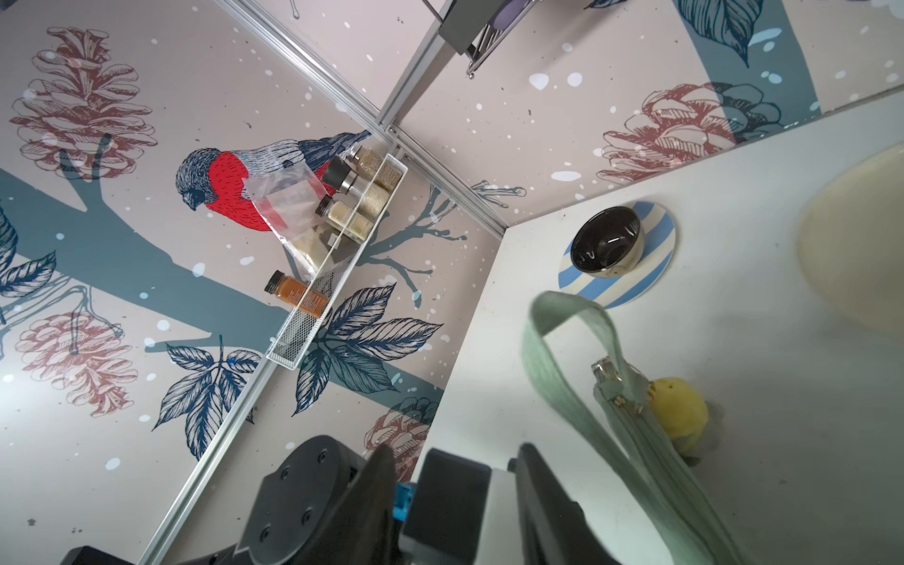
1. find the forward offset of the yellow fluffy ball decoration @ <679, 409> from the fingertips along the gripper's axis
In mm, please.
That'd be 158 mm.
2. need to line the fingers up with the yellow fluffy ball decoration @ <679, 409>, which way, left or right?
For the yellow fluffy ball decoration @ <679, 409>, it's right.
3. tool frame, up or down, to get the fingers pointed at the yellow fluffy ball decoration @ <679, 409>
For pointing at the yellow fluffy ball decoration @ <679, 409>, the required vertical shift in gripper coordinates is down.
